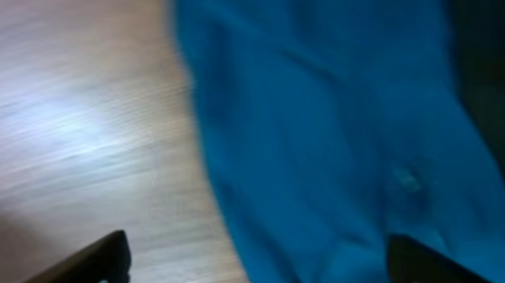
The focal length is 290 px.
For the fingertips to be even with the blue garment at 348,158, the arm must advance 11.0cm.
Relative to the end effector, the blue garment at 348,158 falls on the right.
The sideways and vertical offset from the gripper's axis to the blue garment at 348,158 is 5.9cm right and 2.7cm down.
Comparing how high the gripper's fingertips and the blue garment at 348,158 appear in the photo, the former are lower.
